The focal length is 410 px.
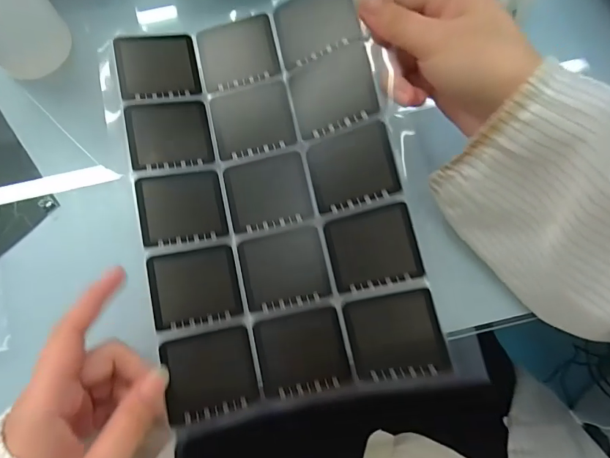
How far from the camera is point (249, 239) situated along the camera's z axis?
275 millimetres

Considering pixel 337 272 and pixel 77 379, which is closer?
pixel 77 379

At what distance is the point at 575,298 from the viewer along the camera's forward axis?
24.8 cm

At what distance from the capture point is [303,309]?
0.879ft

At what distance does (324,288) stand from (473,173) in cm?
11.3

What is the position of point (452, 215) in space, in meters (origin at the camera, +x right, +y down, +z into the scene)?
(0.096, -0.009, 0.278)

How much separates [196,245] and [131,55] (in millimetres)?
144

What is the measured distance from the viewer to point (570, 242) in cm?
23.3

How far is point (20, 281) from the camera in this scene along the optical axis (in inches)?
10.90

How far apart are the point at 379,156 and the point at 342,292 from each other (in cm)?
9.0

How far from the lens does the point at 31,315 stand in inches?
10.92

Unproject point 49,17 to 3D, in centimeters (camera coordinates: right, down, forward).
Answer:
(-19.7, -16.3, 30.0)

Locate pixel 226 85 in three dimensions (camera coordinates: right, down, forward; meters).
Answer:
(-0.057, -0.104, 0.291)

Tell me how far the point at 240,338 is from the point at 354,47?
20.2 centimetres

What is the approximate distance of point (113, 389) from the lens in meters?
0.237

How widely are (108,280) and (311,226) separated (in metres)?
0.129

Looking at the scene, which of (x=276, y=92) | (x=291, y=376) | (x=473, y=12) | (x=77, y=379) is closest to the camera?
(x=77, y=379)

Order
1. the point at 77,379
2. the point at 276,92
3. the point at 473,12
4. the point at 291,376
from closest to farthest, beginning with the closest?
the point at 77,379 → the point at 473,12 → the point at 291,376 → the point at 276,92

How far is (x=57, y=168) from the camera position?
1.021ft

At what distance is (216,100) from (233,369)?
0.183 m

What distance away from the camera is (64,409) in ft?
0.655

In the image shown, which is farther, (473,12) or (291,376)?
(291,376)
